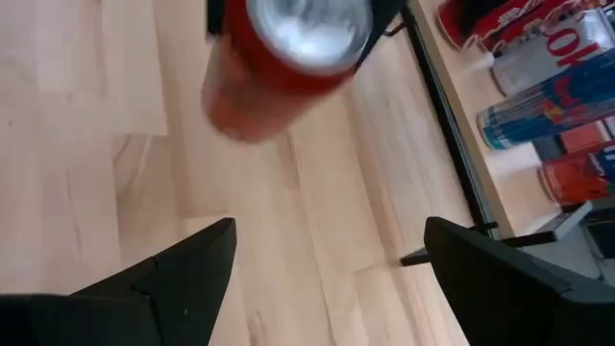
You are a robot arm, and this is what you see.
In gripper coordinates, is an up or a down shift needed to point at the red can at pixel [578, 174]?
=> down
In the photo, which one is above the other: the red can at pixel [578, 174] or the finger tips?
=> the red can at pixel [578, 174]
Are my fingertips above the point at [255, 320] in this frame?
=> yes
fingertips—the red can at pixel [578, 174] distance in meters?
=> about 0.434 m
